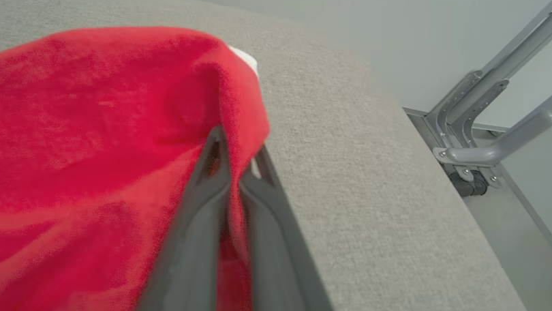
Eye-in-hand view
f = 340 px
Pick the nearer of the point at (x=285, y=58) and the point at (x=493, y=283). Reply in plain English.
Depth-wise, of the point at (x=285, y=58) and the point at (x=493, y=283), the nearer is the point at (x=493, y=283).
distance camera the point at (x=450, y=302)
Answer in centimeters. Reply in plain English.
The point at (x=450, y=302) has a depth from the camera of 19.8 centimetres.
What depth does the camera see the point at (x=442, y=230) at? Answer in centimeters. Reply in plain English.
The depth of the point at (x=442, y=230) is 22.9 centimetres.
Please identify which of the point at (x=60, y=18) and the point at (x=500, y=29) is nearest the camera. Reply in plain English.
Between the point at (x=60, y=18) and the point at (x=500, y=29), the one more in the foreground is the point at (x=60, y=18).
